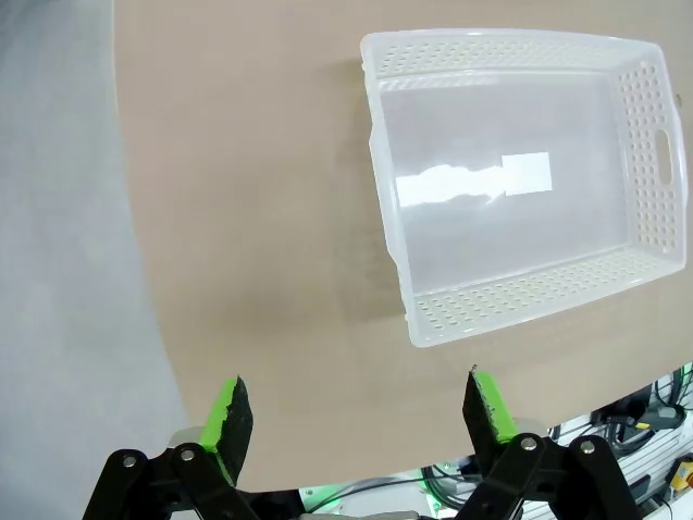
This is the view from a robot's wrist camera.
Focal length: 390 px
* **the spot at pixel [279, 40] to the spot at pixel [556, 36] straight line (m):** 0.22
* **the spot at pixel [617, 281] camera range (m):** 0.28
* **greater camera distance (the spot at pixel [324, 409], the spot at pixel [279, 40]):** spot at pixel [324, 409]
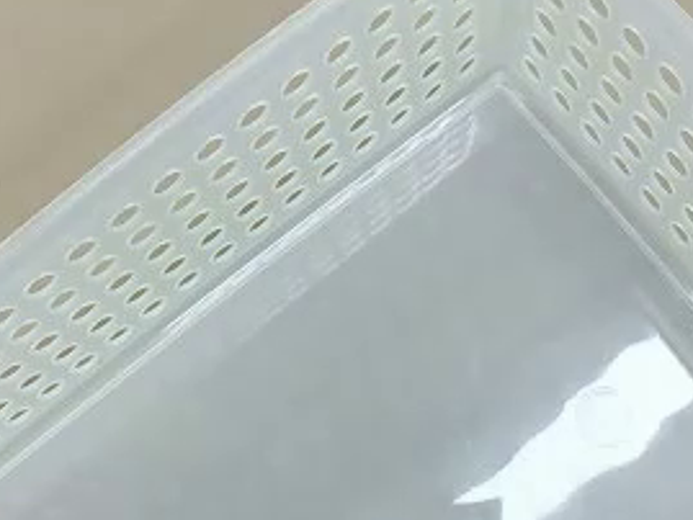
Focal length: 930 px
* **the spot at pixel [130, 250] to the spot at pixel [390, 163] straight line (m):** 0.08
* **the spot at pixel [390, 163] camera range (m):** 0.26
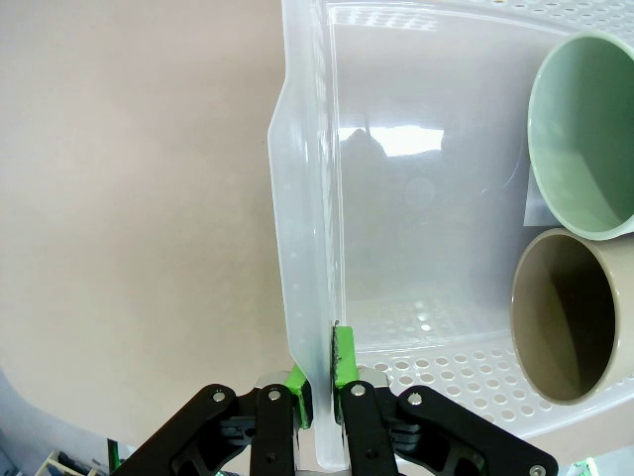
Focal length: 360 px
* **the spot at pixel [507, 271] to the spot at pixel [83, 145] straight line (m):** 0.30
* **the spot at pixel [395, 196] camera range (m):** 0.20
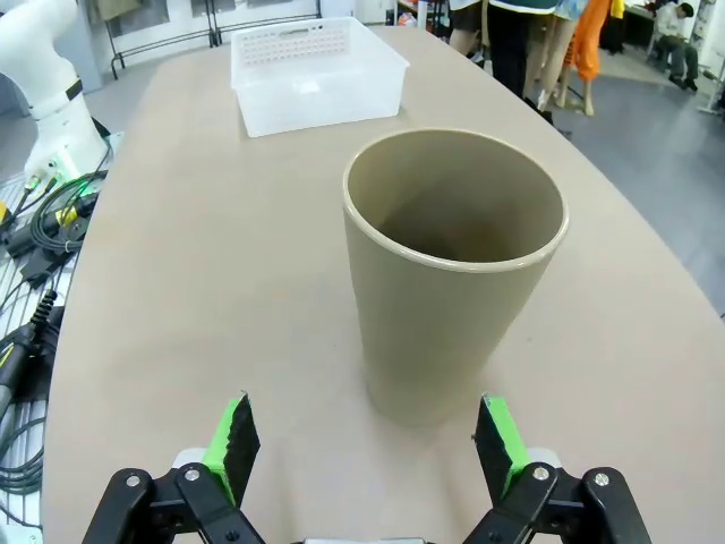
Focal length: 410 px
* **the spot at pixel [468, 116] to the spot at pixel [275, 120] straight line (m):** 0.25
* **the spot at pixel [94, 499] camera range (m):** 0.20
